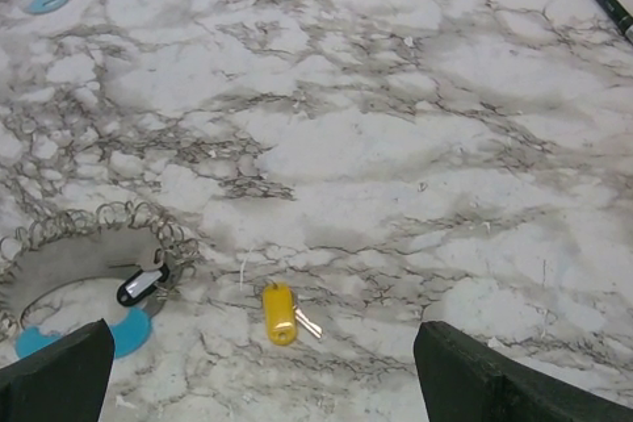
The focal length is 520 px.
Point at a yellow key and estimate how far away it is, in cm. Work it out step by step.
Position in the image: (279, 304)
Opposite edges: (277, 282), (281, 344)
Apparent size = √((281 − 277)² + (344 − 282)²) = 62 px
Actual size ≈ 4.7 cm
Depth = focal length × actual size ÷ apparent size = 520 × 4.7 ÷ 62 = 39.4 cm
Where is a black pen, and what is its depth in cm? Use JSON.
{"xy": [629, 28], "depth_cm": 42.1}
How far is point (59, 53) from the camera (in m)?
0.546
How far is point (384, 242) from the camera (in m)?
0.401
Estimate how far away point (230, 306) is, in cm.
40.4
